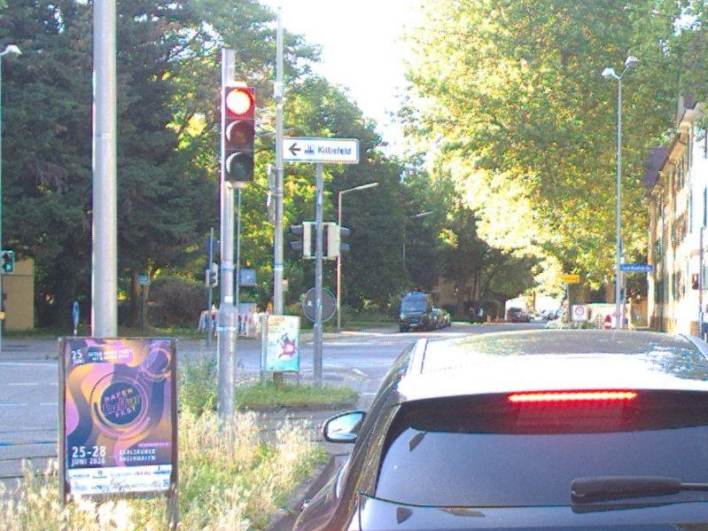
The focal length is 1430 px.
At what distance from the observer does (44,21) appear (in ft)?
203

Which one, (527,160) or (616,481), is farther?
(527,160)

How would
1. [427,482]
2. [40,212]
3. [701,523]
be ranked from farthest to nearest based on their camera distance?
1. [40,212]
2. [427,482]
3. [701,523]

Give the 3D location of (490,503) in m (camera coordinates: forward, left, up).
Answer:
(3.68, -0.35, -0.59)

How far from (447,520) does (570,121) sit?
5963 cm

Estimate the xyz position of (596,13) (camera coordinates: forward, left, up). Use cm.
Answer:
(6143, -1047, 1040)

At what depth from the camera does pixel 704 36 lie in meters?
42.8

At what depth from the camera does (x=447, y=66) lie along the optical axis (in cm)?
6442

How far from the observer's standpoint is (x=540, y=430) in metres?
3.99

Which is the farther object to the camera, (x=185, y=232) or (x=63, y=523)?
(x=185, y=232)

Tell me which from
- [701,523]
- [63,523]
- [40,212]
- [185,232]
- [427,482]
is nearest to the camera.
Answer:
[701,523]

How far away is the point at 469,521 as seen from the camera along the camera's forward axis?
3637mm

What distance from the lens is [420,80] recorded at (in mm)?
66277

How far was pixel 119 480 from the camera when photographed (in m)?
8.37

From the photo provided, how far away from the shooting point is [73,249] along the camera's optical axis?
66.7 m

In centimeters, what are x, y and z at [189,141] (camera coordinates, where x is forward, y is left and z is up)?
(6359, 701, 507)

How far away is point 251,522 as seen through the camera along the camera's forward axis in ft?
30.7

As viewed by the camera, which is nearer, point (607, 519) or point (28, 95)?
point (607, 519)

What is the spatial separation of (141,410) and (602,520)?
534 centimetres

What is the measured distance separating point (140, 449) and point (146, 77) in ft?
186

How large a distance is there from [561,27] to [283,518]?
2148 inches

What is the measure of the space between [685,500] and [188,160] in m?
60.4

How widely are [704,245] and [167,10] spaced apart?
25.3 meters
